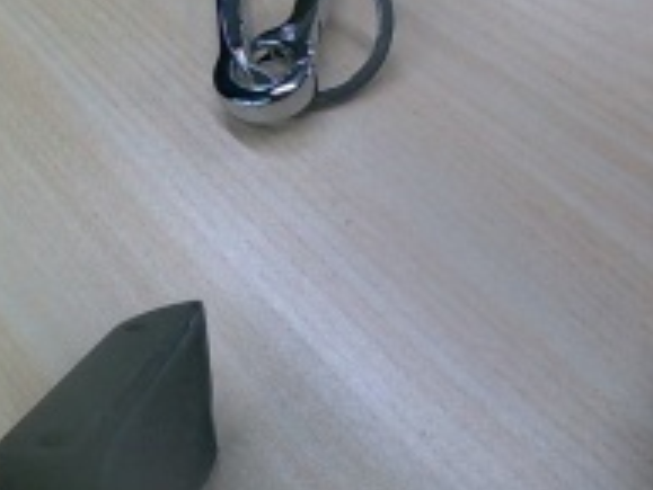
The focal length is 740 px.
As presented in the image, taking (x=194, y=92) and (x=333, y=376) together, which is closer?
(x=333, y=376)

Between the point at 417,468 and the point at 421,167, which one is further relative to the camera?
the point at 421,167

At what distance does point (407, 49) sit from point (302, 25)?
20 millimetres

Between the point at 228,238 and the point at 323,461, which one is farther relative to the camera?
the point at 228,238

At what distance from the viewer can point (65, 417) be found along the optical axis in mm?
68

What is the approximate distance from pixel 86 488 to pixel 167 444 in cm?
1.5

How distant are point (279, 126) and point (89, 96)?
0.120 feet

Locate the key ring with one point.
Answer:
[296, 21]

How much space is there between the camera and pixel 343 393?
0.109 meters

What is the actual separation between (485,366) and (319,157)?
48mm

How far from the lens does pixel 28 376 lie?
0.376ft

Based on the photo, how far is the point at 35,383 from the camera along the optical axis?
11.4 centimetres

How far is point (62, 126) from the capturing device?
5.50 inches

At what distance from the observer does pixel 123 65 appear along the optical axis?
146 millimetres

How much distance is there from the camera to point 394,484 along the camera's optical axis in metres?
0.101

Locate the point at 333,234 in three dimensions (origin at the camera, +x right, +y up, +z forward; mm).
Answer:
(1, 2, 123)

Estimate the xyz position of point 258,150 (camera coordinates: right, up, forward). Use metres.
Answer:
(-0.012, 0.016, 0.133)

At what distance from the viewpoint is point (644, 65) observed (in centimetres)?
13.6
